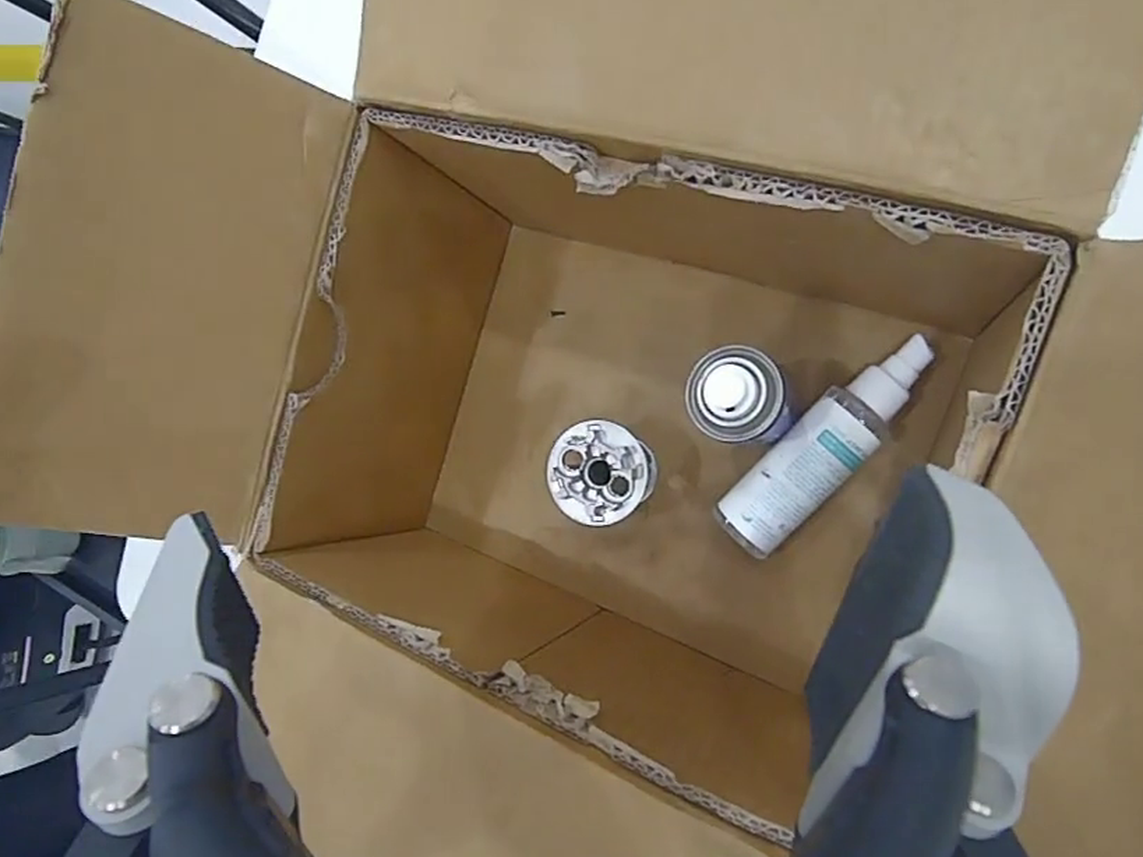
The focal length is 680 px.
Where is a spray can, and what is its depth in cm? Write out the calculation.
Location: (733, 392)
Endpoints: (685, 395), (787, 395)
Size in the image = 787 - 685 = 102 px
Physical size ≈ 5.0 cm
Depth = focal length · physical size / size in the image = 680 · 5.0 / 102 = 33.3 cm
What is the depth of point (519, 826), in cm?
27.9
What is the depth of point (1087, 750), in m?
0.191
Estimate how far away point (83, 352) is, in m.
0.290
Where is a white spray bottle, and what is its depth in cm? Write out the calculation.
Location: (814, 462)
Endpoints: (733, 539), (929, 344)
Size in the image = √((929 - 733)² + (539 - 344)²) = 276 px
Physical size ≈ 14.4 cm
Depth = focal length · physical size / size in the image = 680 · 14.4 / 276 = 35.5 cm
